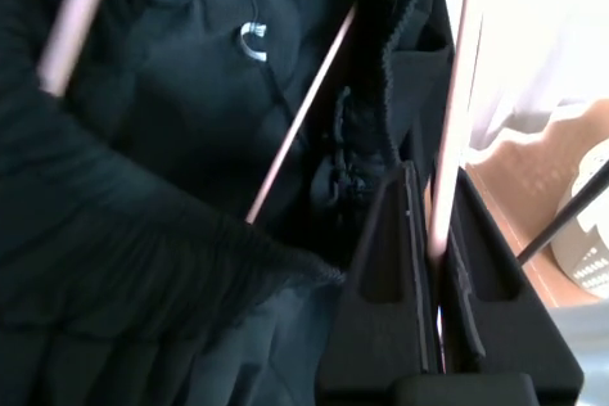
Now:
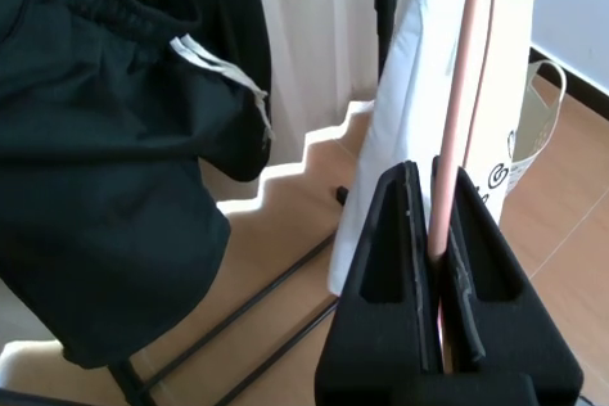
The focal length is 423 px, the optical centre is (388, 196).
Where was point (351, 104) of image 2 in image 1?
[501, 128]
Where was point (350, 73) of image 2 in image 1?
[513, 99]
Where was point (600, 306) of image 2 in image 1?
out of view
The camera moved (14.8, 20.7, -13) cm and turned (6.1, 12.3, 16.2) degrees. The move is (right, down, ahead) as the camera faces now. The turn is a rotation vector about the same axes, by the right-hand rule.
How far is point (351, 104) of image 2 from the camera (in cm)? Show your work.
In image 1: (501, 128)
Lens distortion: small
Corrected for the turn = (501, 128) rotated by (-6.1, -12.3, -16.2) degrees = (392, 159)
Parallax in y = 159 - 104 = 55 px
Pixels from centre = 159 - 196 = -37 px
Depth = (focal length * move down - pixels from centre * move ahead) / parallax = (423 * 20.7 - (-37) * (-13)) / 55 = (8756.1 - 481) / 55 = 8275.1 / 55 = 150.5 cm
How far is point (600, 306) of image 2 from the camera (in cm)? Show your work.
In image 1: out of view, so can't triangulate
Depth ≈ 122.0 cm
